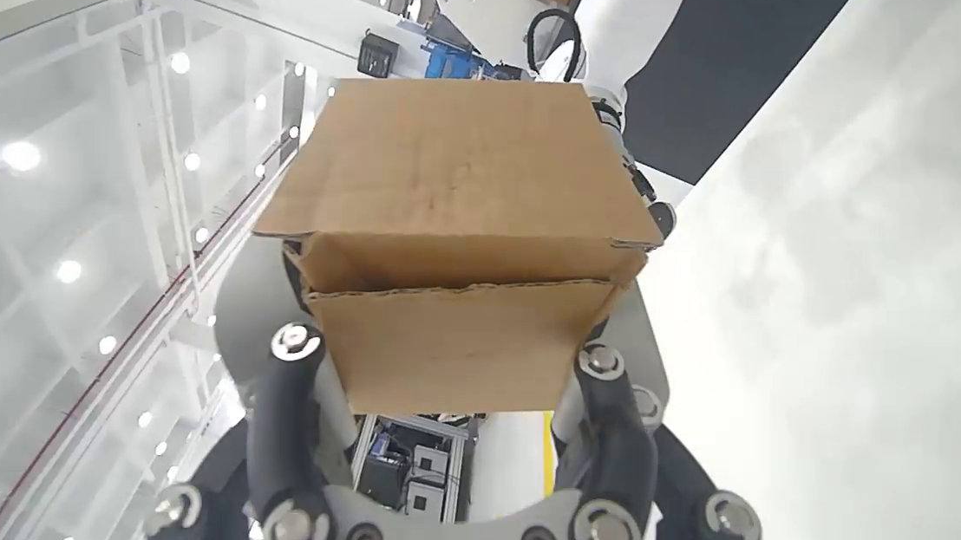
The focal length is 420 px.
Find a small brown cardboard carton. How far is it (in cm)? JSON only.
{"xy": [460, 230], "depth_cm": 8.3}
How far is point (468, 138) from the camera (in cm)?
10.8
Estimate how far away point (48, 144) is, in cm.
437.9
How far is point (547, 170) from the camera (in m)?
0.099
